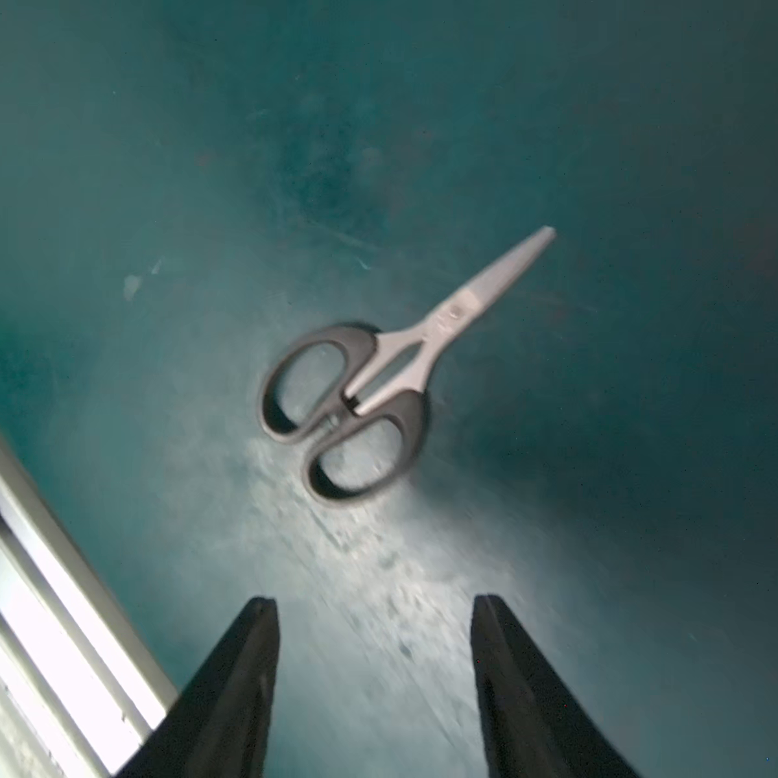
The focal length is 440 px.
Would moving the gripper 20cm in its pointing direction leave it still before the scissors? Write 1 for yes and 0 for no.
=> 0
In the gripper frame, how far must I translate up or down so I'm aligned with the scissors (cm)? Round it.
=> up: 3
